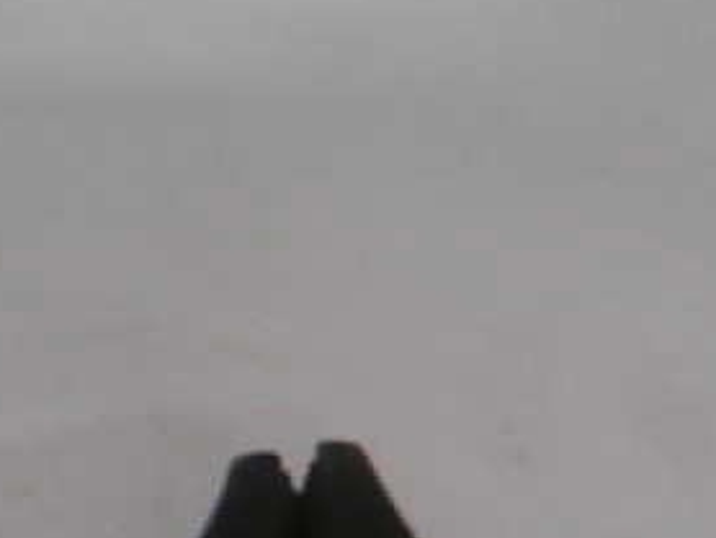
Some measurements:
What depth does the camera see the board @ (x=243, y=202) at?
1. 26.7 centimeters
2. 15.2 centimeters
2.
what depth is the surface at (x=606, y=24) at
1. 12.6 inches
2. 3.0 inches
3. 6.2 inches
3.
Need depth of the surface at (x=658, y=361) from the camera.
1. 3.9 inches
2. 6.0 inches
2.
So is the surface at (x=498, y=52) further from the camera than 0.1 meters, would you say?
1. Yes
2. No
1.
